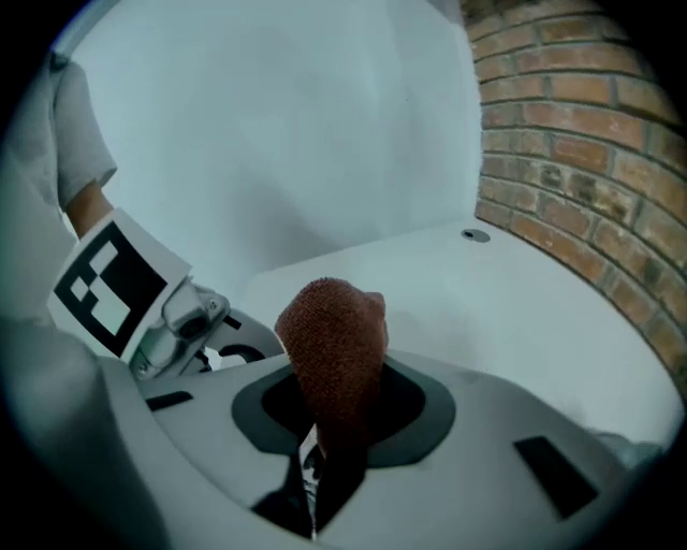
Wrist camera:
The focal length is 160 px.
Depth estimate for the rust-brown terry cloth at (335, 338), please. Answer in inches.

2.7 inches

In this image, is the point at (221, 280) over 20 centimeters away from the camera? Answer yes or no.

Yes

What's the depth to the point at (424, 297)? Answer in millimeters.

219 millimeters

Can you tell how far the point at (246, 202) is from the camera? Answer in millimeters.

309 millimeters

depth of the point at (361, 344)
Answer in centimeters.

7.0 centimeters

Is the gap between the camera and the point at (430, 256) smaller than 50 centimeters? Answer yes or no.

Yes

